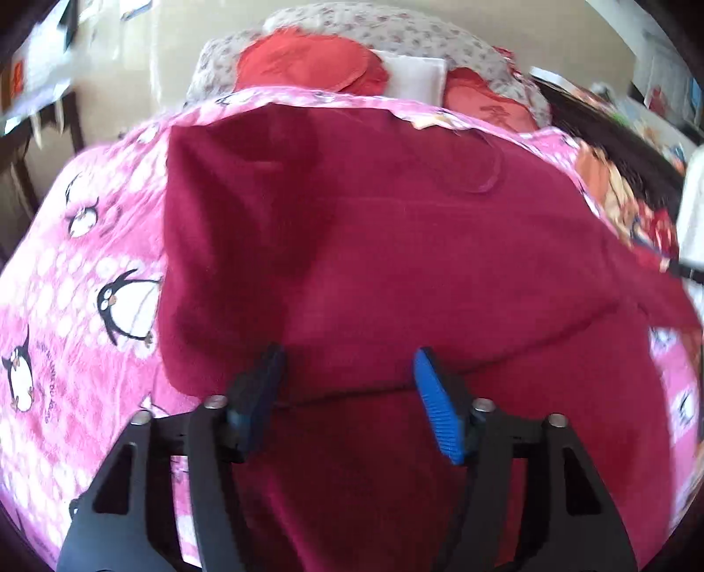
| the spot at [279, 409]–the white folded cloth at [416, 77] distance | 0.819 meters. |
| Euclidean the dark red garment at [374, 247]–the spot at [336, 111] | 0.135 meters. |
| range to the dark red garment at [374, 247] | 0.154 meters. |
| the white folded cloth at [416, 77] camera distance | 0.571 meters. |
